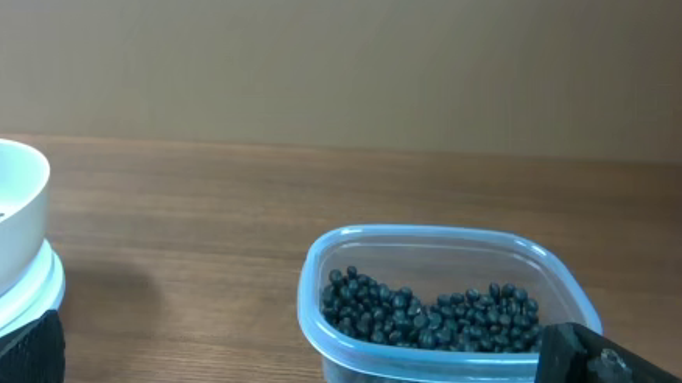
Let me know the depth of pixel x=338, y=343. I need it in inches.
10.0
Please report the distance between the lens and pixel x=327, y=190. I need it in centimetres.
53.9
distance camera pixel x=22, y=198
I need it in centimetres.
36.3
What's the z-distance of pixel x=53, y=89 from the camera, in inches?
23.5
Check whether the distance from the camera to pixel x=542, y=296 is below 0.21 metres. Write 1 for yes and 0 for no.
0
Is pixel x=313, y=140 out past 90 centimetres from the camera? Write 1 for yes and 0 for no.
0
